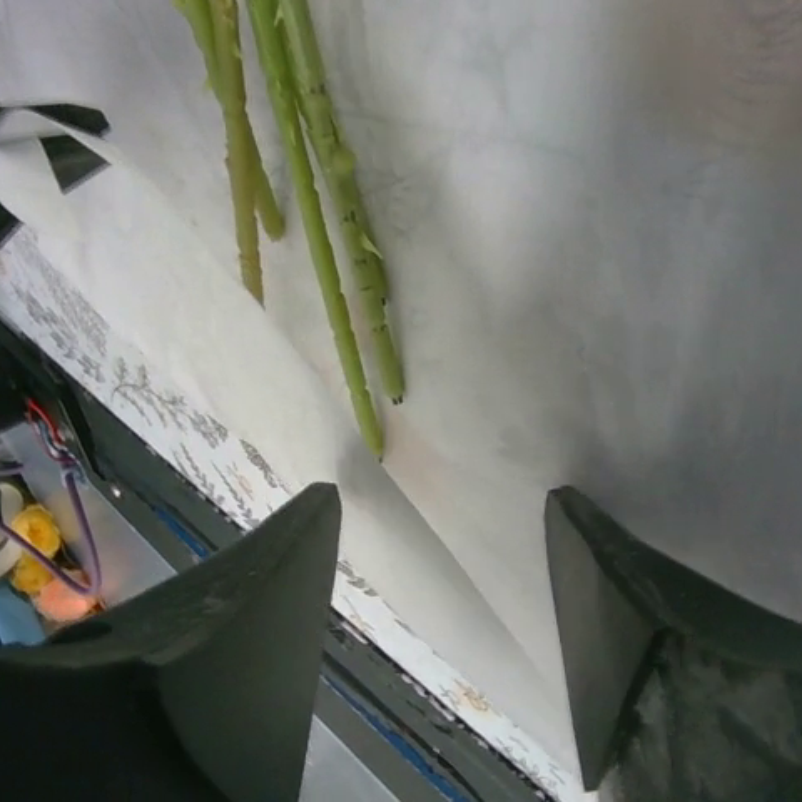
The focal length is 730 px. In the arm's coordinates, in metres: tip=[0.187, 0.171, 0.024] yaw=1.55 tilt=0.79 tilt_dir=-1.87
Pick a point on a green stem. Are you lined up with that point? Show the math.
Green stem: at (299, 176)
Where the gripper would land if lowered straight down: (510, 447)
Error right in the image ≈ -0.057 m
Error up in the image ≈ 0.049 m
Image right, in the arm's axes = (cos(yaw), sin(yaw)) = (cos(1.55), sin(1.55)) = (0.021, 1.000)
Image up, in the arm's axes = (-sin(yaw), cos(yaw)) = (-1.000, 0.021)
Move = error right * image right + error up * image up = -0.057 * (0.021, 1.000) + 0.049 * (-1.000, 0.021) = (-0.050, -0.056) m
New position = tip + move = (0.187, 0.171) + (-0.050, -0.056) = (0.137, 0.115) m
Distance to move = sqrt((-0.050)^2 + (-0.056)^2) = 0.075 m
Lined up (within 0.02 m)? 0.075 >= 0.02, so no
